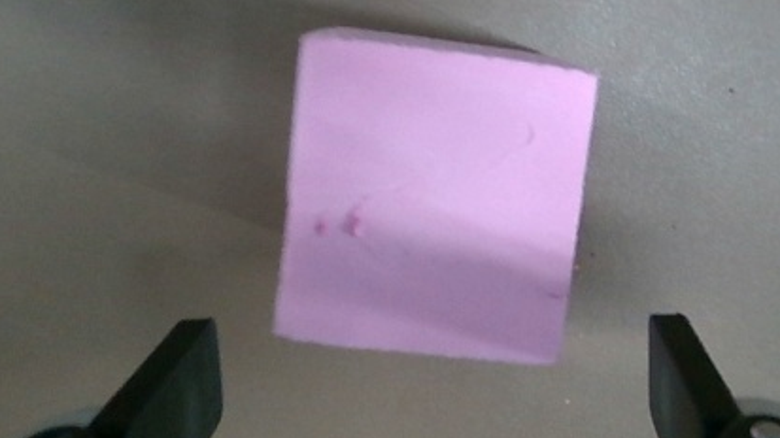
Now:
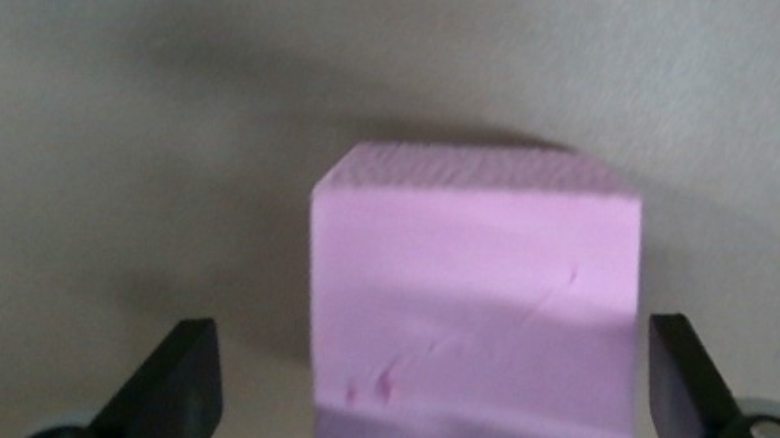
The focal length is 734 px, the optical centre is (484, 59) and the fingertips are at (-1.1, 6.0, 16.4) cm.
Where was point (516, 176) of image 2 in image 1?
[487, 51]
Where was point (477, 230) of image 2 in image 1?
[448, 86]
